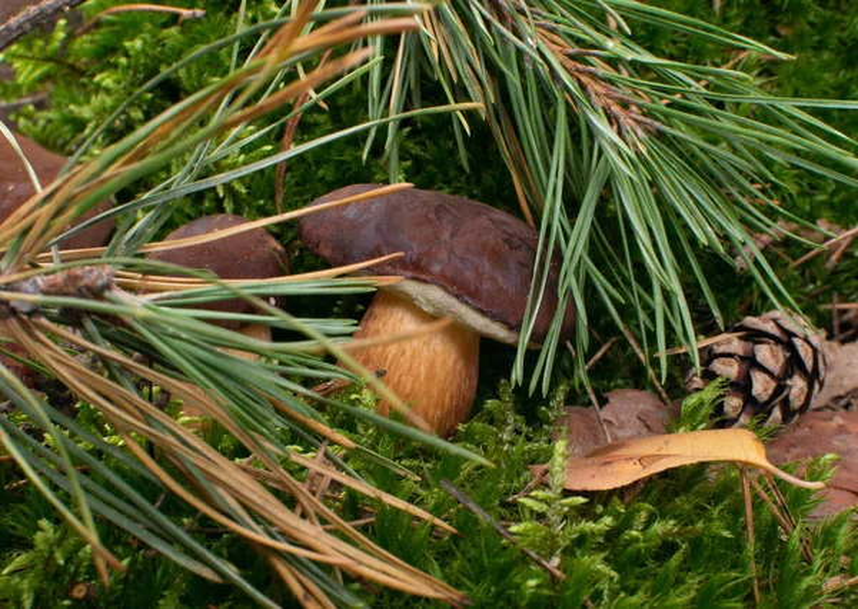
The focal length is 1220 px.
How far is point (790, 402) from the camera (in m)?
0.350
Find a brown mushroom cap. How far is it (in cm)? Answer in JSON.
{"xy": [441, 256], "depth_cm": 31.6}
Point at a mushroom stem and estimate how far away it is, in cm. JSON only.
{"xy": [422, 362], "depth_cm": 34.5}
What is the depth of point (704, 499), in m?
0.303
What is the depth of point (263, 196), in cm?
38.3
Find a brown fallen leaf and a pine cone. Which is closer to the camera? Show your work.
Brown fallen leaf: pixel (668, 455), depth ~ 29.2 cm
Pine cone: pixel (765, 369), depth ~ 35.0 cm
Depths: 29.2 < 35.0
Closer: brown fallen leaf
